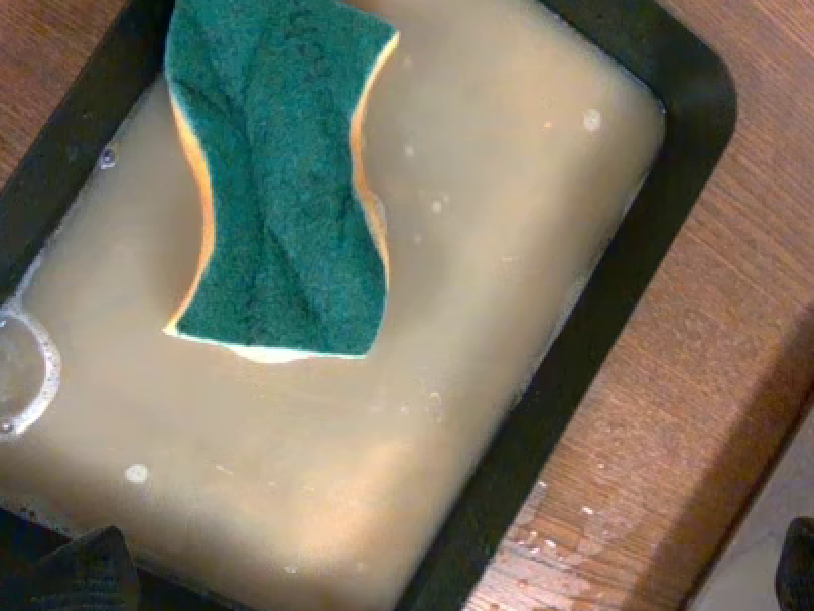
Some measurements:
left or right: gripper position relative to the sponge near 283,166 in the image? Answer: right
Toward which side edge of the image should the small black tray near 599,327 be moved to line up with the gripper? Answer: left
